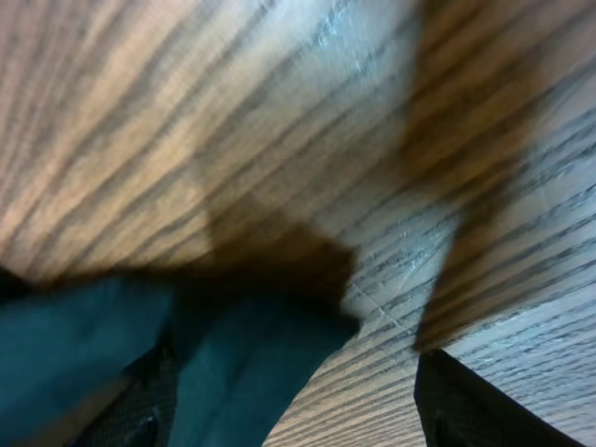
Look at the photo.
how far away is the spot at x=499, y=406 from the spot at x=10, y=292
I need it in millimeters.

I get 142 millimeters.

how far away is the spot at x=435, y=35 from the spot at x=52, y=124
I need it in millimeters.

I get 84 millimeters.

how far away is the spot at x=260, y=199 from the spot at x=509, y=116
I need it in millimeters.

I get 50 millimeters.

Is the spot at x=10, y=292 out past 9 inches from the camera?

nope

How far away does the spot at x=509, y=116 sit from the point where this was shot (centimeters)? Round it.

Its depth is about 7 centimeters.

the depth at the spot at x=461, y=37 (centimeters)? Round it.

6 centimeters from the camera.

